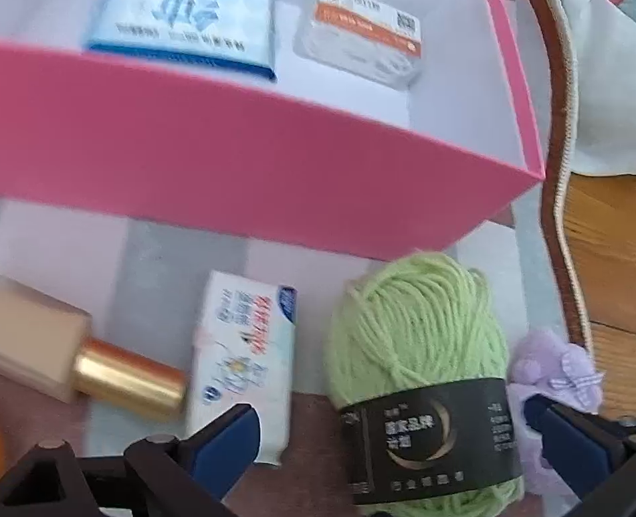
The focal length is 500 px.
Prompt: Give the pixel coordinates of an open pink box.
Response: (192, 150)

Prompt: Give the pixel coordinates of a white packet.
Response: (249, 364)

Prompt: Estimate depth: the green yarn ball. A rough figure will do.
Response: about 19 centimetres

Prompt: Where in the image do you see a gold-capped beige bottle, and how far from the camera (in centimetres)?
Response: (45, 351), 17 centimetres

